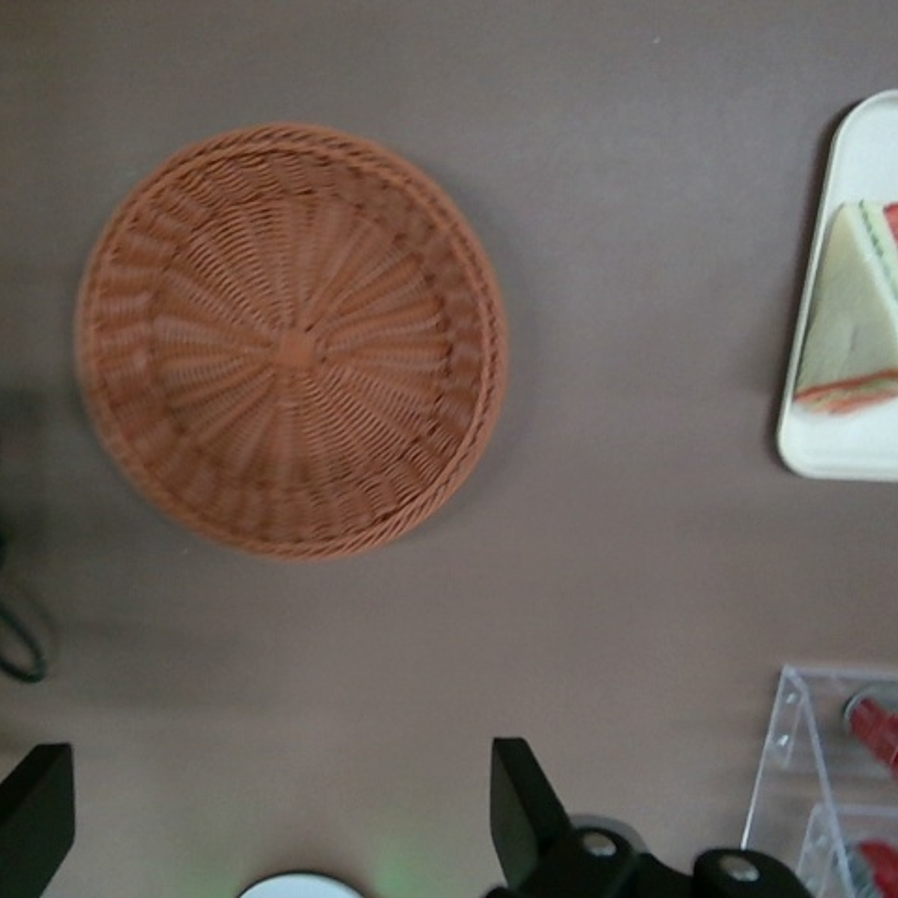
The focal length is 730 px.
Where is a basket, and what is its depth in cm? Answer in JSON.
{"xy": [289, 337], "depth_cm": 53.3}
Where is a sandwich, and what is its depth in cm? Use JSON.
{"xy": [878, 309], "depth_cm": 45.9}
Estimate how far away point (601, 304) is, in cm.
52.8
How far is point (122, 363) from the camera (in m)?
0.520
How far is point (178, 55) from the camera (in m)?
0.494
